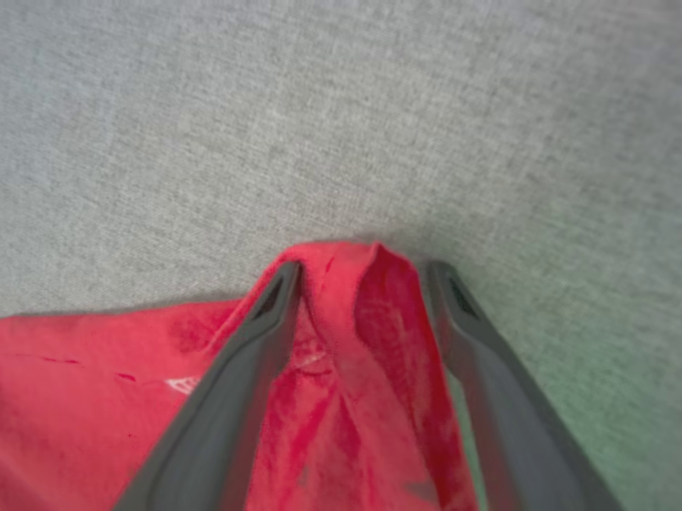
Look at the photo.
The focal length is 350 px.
Is the point at (445, 263) less than 4.8cm out from the lens? (Y/N)
N
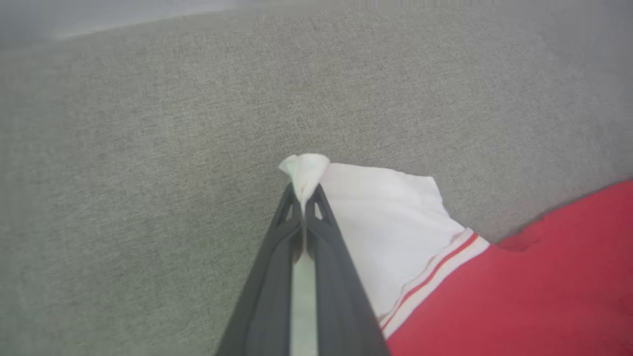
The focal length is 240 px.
Is the point at (138, 313) less than 30cm out from the lens? (Y/N)
Y
